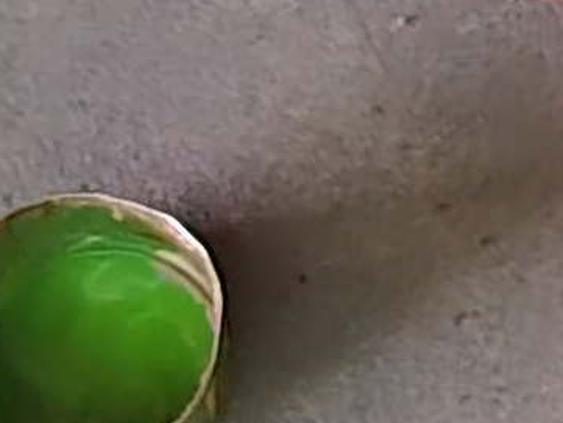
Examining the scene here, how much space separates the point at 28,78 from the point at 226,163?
0.099 metres

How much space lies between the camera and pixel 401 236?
19.62 inches

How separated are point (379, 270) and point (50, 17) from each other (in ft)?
0.628

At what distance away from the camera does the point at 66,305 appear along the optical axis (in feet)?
1.608

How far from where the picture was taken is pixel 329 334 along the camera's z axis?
48.3 cm

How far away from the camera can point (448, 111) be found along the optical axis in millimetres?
522

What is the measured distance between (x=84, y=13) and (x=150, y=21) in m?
0.031

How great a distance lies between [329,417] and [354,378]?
18 millimetres

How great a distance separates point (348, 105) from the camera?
0.524m

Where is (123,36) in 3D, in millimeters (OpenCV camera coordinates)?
(-71, -79, 541)

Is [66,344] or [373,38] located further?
[373,38]

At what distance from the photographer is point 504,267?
490mm

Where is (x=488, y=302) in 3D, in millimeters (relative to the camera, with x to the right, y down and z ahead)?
(84, 37, 484)

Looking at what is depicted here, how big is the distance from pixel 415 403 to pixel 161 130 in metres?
0.160

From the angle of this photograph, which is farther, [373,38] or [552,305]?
[373,38]

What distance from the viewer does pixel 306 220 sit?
503mm

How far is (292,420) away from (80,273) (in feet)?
0.350

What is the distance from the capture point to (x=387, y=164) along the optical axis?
51.2cm

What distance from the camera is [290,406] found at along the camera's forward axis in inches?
18.59

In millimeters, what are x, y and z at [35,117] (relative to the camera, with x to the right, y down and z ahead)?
(-107, -41, 526)
